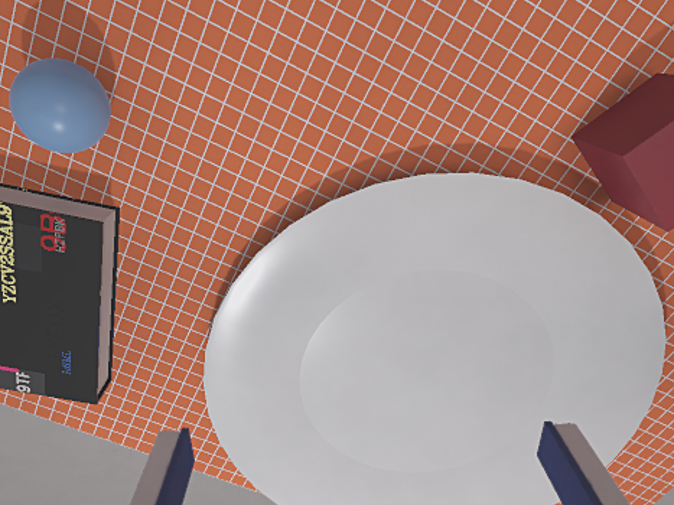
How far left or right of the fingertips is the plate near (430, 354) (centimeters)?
Estimate: 5.6 cm right.

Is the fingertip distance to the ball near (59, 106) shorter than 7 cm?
no

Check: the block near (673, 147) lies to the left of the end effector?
no

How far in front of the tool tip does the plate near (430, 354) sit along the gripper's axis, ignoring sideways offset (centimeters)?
The plate near (430, 354) is 14.2 cm ahead.

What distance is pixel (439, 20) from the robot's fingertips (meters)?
Around 0.184 m, I'd say.

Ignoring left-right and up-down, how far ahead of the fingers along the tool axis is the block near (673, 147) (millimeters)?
Looks like 102 mm.

